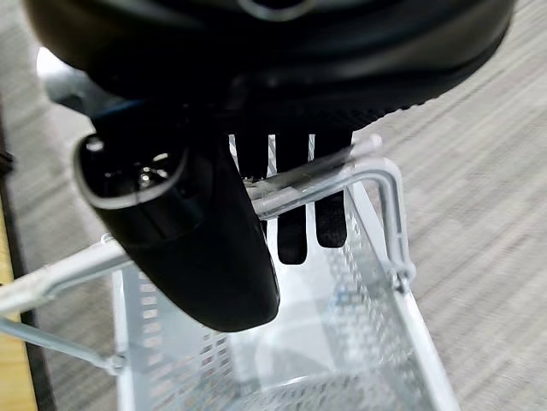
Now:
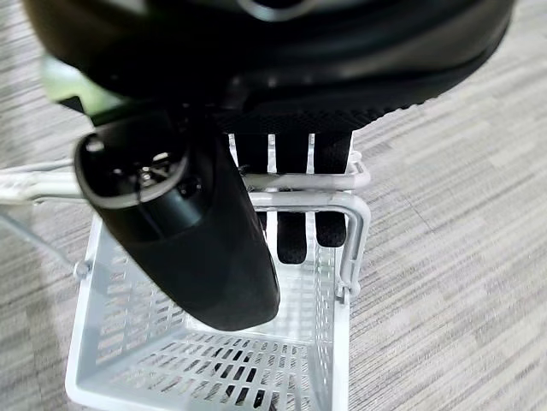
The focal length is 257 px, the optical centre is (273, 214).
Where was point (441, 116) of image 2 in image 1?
hidden
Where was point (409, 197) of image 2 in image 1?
hidden
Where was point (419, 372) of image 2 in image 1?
hidden
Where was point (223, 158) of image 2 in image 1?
on the gripper
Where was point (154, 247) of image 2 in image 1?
on the gripper
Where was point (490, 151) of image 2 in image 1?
hidden
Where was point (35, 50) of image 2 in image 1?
hidden
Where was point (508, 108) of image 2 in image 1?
hidden
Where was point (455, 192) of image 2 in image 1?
hidden
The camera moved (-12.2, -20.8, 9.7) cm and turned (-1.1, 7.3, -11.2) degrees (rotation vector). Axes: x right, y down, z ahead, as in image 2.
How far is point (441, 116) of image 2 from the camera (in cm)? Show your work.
In image 1: hidden, so can't triangulate
Depth ≈ 83.7 cm
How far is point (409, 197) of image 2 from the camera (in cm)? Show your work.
In image 1: hidden, so can't triangulate
Depth ≈ 72.1 cm
